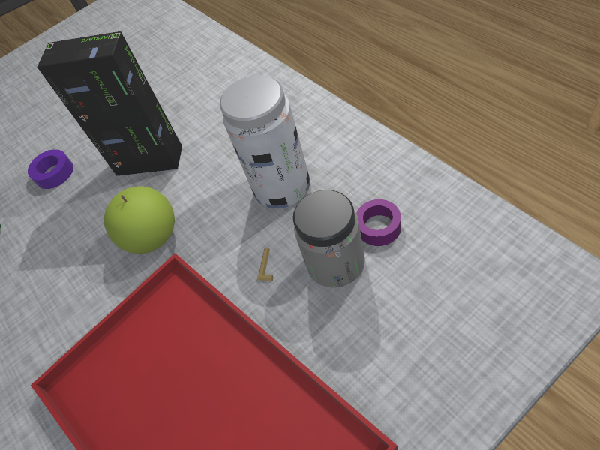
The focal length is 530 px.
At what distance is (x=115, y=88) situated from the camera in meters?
0.581

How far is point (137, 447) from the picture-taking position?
492mm

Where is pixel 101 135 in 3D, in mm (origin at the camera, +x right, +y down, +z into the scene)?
(-241, -109, 642)

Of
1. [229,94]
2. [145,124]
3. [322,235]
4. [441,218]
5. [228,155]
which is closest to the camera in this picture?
[322,235]

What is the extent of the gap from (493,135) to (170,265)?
113.6 cm

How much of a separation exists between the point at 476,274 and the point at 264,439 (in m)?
0.259

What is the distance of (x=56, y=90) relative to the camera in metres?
0.585

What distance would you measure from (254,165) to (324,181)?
110 millimetres

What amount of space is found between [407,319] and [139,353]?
0.275 meters

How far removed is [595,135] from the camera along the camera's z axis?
1.393 metres

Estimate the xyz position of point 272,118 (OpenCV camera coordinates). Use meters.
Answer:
(-0.027, -0.104, 0.513)

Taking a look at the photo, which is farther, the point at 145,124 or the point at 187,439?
the point at 145,124

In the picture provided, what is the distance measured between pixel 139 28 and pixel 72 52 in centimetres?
37.3

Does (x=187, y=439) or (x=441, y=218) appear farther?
(x=441, y=218)

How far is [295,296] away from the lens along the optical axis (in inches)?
21.81

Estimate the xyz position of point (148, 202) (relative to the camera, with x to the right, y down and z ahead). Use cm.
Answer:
(-16.6, -2.5, 57.9)

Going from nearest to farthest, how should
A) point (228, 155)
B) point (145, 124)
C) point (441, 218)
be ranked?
point (441, 218) < point (145, 124) < point (228, 155)

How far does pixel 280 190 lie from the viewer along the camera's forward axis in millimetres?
589

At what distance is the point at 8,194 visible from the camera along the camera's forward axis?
726 millimetres

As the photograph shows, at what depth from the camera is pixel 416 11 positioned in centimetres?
182.7

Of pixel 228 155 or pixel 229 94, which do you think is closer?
pixel 229 94

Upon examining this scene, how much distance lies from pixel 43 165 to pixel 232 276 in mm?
347

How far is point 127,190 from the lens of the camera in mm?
591
